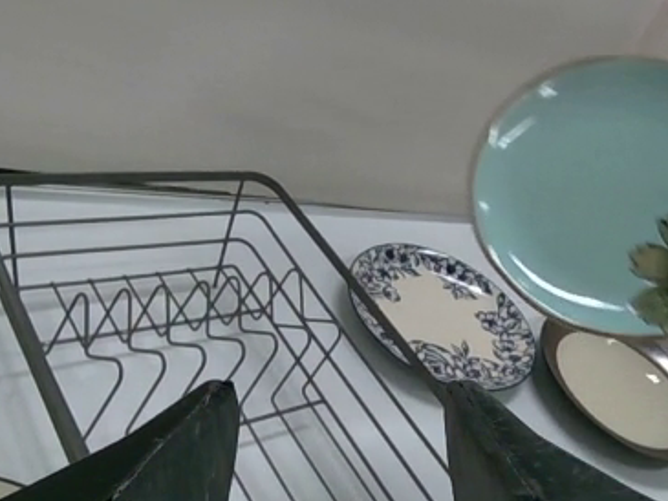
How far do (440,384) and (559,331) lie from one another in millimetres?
220

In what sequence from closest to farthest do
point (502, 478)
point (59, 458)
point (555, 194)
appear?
point (502, 478), point (555, 194), point (59, 458)

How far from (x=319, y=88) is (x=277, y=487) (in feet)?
1.456

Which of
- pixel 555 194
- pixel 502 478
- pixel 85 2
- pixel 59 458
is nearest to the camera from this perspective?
pixel 502 478

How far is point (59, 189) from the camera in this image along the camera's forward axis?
715 millimetres

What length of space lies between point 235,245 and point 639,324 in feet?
1.440

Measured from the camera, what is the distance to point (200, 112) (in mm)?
754

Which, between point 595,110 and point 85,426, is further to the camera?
point 85,426

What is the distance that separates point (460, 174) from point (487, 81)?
13.6 cm

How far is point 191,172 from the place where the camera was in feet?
2.401

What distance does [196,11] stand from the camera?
687 millimetres

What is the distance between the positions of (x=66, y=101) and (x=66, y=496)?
664mm

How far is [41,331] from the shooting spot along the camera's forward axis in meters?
0.563

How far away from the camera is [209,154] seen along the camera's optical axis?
78.9cm

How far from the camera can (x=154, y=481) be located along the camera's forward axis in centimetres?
9.3

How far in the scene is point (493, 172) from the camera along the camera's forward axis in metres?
0.432

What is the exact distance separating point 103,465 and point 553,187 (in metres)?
0.379

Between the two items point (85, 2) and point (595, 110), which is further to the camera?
point (85, 2)

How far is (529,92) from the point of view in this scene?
45.0 centimetres

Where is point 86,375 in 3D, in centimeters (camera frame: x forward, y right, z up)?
(54.5, -18.7, -9.6)

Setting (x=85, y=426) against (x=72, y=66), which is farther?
(x=72, y=66)

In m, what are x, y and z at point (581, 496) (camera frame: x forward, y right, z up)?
(0.080, 0.029, -0.029)

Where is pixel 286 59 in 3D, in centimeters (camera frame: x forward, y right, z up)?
(75.5, -4.8, 19.4)
